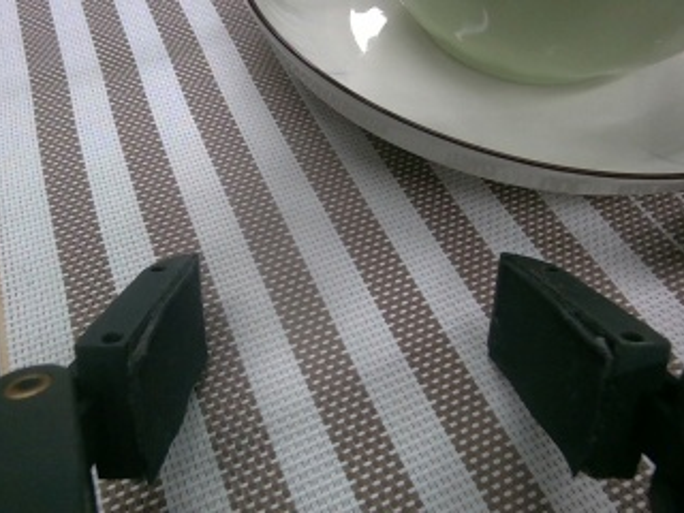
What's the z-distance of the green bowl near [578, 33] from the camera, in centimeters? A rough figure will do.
Approximately 11 centimeters.
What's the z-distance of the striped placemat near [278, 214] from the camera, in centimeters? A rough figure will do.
Approximately 12 centimeters.
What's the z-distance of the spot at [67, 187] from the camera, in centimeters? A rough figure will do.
Approximately 12 centimeters.
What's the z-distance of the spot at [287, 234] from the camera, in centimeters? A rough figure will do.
Approximately 12 centimeters.
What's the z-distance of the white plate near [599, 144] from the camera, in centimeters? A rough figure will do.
Approximately 14 centimeters.
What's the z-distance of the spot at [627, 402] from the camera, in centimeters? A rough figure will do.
Approximately 7 centimeters.
